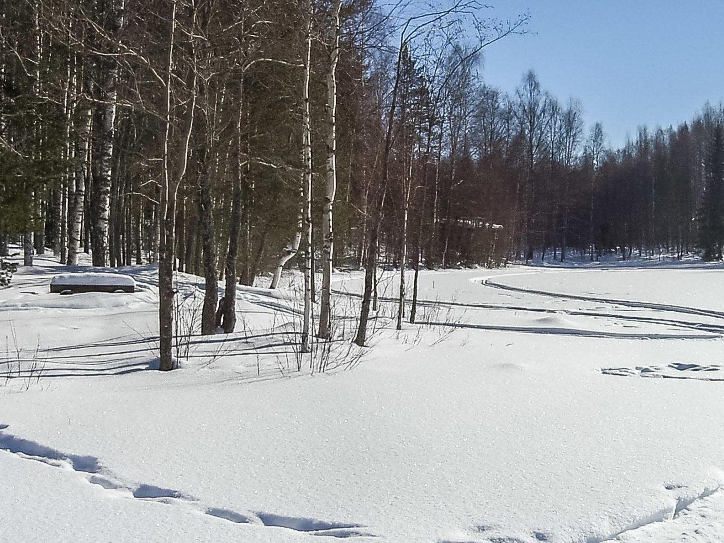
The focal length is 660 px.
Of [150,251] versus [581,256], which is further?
[581,256]

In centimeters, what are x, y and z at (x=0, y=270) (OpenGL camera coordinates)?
(-754, 3, -1428)

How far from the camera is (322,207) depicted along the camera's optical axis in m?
9.13

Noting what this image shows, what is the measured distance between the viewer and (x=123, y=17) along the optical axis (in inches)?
386

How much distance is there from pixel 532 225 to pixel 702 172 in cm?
2205

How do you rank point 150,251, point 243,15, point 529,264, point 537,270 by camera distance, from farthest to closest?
point 529,264
point 537,270
point 150,251
point 243,15

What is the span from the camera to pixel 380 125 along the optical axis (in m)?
13.3

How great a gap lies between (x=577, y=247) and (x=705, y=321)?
49.4 metres

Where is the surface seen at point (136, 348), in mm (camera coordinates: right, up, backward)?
(-2983, -1023, -8970)

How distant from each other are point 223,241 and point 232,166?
7687mm

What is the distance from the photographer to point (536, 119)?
54.2 m

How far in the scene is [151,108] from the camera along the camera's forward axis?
23.9 feet

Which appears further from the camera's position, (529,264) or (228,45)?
(529,264)

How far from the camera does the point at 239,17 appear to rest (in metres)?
8.16

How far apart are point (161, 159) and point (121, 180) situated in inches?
831

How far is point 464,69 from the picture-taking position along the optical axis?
11354 mm

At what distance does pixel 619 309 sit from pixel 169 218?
1182cm

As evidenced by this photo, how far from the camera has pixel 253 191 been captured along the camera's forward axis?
1664 centimetres

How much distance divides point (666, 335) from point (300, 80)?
24.0 feet

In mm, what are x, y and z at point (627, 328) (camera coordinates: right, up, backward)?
(4800, -1033, -11781)

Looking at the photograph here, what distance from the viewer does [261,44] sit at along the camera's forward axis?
29.5 feet

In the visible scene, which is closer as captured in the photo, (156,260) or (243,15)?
(243,15)

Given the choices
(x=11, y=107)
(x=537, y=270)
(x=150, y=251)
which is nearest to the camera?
(x=11, y=107)
